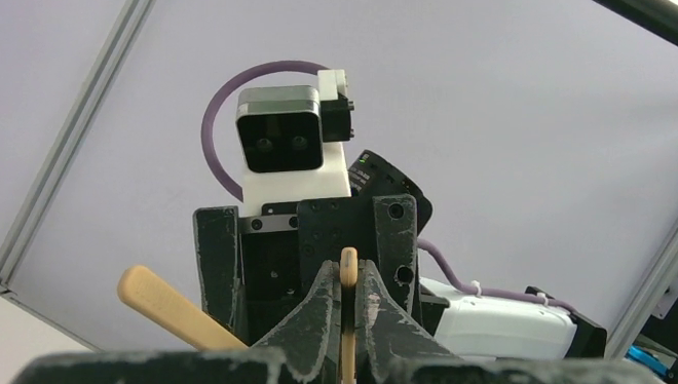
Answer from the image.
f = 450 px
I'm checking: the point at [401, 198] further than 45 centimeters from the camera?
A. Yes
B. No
B.
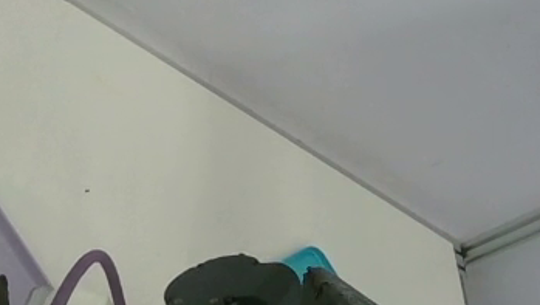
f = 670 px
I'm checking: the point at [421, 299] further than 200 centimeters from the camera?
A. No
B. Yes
A.
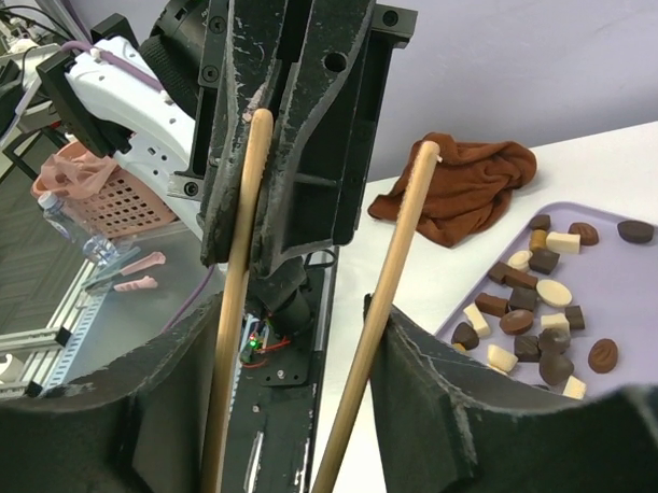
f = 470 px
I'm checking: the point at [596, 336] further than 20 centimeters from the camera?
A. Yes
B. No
A.
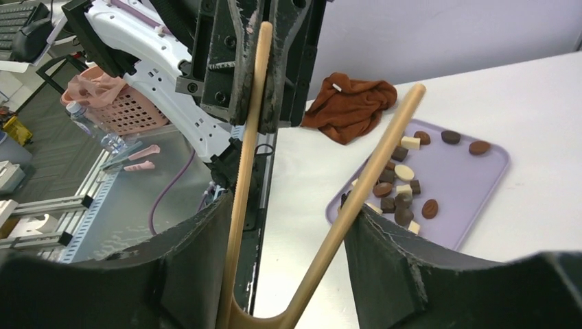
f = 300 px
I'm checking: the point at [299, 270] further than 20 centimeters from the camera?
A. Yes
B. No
A.
